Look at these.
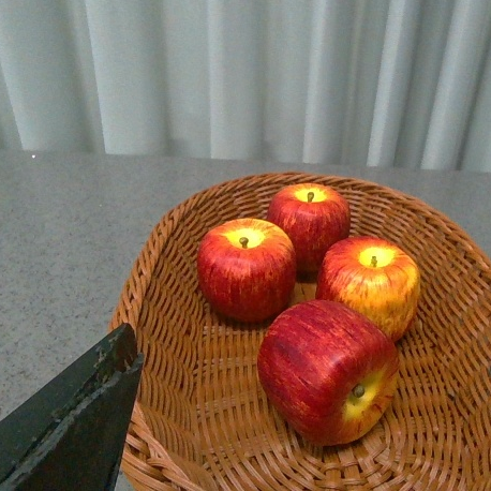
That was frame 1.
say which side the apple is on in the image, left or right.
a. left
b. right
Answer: b
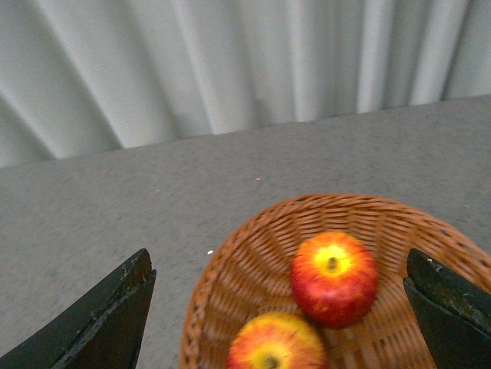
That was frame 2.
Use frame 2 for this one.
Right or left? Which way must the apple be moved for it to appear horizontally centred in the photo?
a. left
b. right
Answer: a
